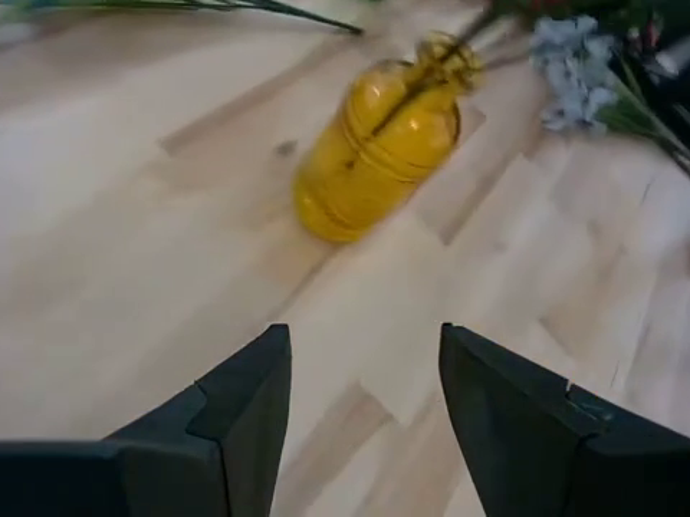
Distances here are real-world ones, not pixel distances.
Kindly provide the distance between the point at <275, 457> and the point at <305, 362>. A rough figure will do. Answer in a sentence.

A straight line from the point at <275, 457> to the point at <305, 362> would be 7 inches long.

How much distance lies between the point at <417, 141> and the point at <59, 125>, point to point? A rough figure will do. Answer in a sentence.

distance from the point at <417, 141> to the point at <59, 125> is roughly 8 inches

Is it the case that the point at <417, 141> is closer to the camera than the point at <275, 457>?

Nope

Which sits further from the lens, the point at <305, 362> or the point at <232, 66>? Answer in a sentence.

Between the point at <305, 362> and the point at <232, 66>, the one that lies farther from the camera is the point at <232, 66>.

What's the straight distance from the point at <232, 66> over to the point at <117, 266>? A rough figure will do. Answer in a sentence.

The distance from the point at <232, 66> to the point at <117, 266> is 7 inches.

